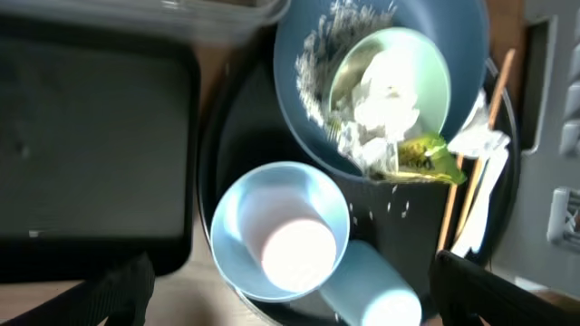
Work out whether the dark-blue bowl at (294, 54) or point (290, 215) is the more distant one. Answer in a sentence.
The more distant is the dark-blue bowl at (294, 54).

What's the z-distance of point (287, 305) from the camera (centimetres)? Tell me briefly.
Close to 30.7 cm.

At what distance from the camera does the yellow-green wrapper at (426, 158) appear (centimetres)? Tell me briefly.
Close to 25.5 cm.

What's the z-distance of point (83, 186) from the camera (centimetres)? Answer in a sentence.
The depth is 24.6 cm.

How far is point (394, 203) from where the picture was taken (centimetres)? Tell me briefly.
Roughly 32.6 cm from the viewpoint.

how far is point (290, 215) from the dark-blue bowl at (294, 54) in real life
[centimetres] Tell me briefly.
Just about 13.9 cm.

